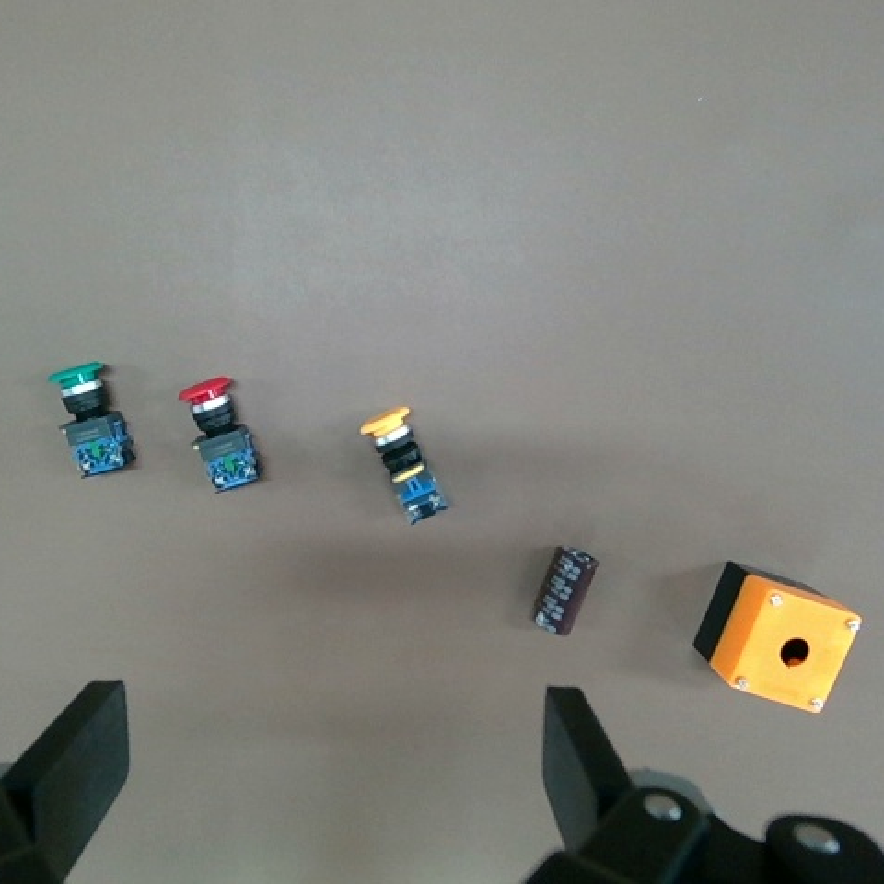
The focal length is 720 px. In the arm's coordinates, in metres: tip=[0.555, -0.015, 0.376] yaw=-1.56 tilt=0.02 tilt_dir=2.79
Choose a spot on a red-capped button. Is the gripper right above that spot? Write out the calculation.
Red-capped button: at (197, 395)
Spot straight below the gripper: (373, 458)
Error right in the image ≈ -0.121 m
Error up in the image ≈ 0.050 m
Image right, in the arm's axes = (cos(yaw), sin(yaw)) = (cos(-1.56), sin(-1.56)) = (0.011, -1.000)
Image up, in the arm's axes = (-sin(yaw), cos(yaw)) = (1.000, 0.011)
Move = error right × image right + error up × image up = -0.121 × (0.011, -1.000) + 0.050 × (1.000, 0.011) = (0.049, 0.122) m
Goal = tip + move = (0.555, -0.015) + (0.049, 0.122) = (0.604, 0.107) m
Distance to move = √(0.049² + 0.122²) = 0.131 m
Lined up (within 0.02 m)? 0.131 ≥ 0.02, so no
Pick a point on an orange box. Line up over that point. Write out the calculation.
Orange box: at (772, 636)
Spot straight below the gripper: (373, 458)
Error right in the image ≈ 0.279 m
Error up in the image ≈ -0.121 m
Image right, in the arm's axes = (cos(yaw), sin(yaw)) = (cos(-1.56), sin(-1.56)) = (0.011, -1.000)
Image up, in the arm's axes = (-sin(yaw), cos(yaw)) = (1.000, 0.011)
Move = error right × image right + error up × image up = 0.279 × (0.011, -1.000) + (-0.121) × (1.000, 0.011) = (-0.118, -0.280) m
Goal = tip + move = (0.555, -0.015) + (-0.118, -0.280) = (0.437, -0.295) m
Distance to move = √((-0.118)² + (-0.280)²) = 0.304 m
Lined up before the move (within 0.02 m)? 0.304 ≥ 0.02, so no
